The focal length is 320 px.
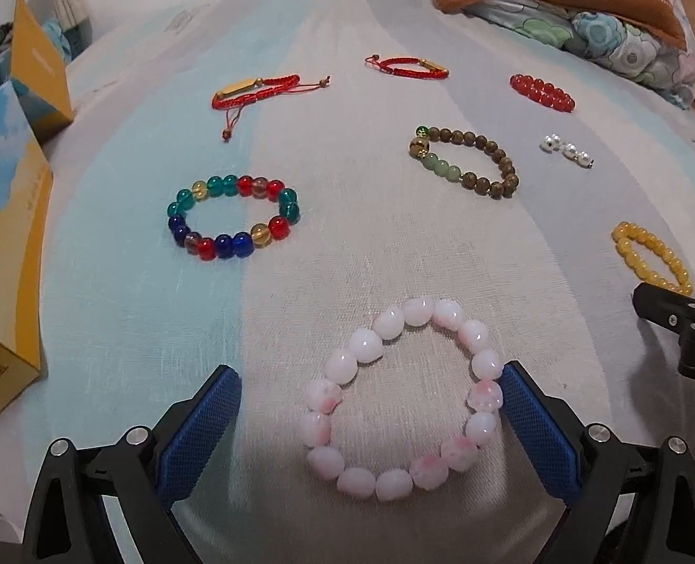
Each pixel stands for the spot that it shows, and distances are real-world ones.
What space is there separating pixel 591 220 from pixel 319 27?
0.511 metres

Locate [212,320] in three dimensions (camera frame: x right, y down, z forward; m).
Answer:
(-0.055, 0.015, 0.122)

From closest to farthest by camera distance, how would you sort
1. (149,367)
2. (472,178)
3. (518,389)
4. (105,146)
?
(518,389) < (149,367) < (472,178) < (105,146)

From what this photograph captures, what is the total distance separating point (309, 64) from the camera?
27.4cm

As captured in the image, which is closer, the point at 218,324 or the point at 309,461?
the point at 309,461

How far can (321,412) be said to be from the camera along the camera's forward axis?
0.101 m

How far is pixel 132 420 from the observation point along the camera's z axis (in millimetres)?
98

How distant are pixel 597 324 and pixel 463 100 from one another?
0.201 m

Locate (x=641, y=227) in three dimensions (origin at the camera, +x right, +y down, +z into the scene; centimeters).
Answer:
(19.5, -3.6, 14.6)

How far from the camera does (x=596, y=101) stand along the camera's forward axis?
0.899 ft

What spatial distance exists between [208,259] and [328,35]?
42.4cm

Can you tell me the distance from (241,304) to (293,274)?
0.025 m

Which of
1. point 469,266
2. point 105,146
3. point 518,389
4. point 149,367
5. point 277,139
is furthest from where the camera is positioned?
point 105,146

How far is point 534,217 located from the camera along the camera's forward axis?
5.81 inches

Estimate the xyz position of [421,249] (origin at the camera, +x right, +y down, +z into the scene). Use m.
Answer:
(0.032, -0.014, 0.137)

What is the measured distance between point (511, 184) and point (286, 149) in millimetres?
130

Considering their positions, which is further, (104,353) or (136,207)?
(136,207)

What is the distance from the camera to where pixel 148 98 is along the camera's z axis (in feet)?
0.881

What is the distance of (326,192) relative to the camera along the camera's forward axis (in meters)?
0.156

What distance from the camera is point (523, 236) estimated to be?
14.0 cm

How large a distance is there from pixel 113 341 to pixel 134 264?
0.042m

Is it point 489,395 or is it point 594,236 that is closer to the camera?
point 489,395

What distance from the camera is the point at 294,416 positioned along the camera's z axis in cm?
10.2
